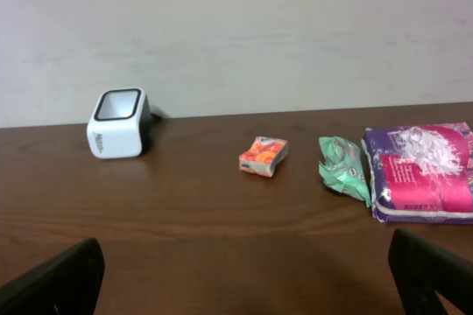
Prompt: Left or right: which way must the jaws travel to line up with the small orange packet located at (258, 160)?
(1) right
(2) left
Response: 1

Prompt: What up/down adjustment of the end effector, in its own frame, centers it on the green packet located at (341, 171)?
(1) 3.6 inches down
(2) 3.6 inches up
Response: 1

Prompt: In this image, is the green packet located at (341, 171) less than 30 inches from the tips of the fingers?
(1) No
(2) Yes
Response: 2

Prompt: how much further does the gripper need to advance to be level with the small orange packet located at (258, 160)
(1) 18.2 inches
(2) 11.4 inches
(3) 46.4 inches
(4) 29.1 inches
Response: 2

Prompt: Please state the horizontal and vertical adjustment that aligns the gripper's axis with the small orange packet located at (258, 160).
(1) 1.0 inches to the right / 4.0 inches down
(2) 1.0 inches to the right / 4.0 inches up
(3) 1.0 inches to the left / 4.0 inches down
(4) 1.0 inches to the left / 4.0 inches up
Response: 1

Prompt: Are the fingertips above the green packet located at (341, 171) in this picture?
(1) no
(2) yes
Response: 1

